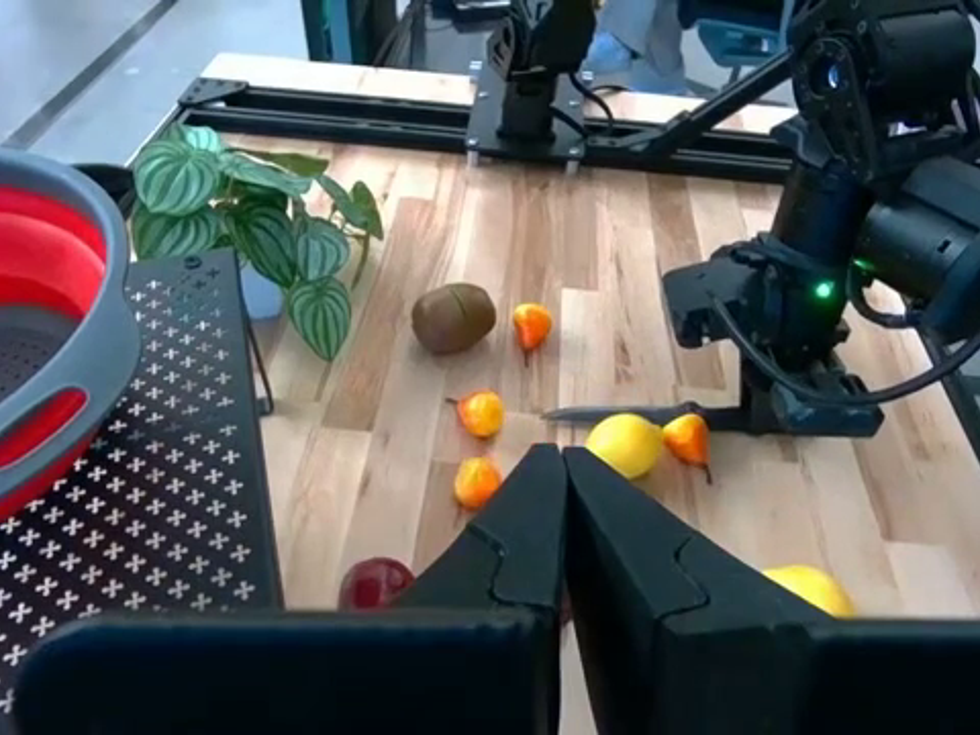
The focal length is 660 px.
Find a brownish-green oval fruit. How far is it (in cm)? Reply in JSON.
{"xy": [454, 315], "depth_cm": 50.3}
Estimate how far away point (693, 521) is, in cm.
44.2
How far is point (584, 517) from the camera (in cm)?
8.5
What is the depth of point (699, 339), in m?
0.42
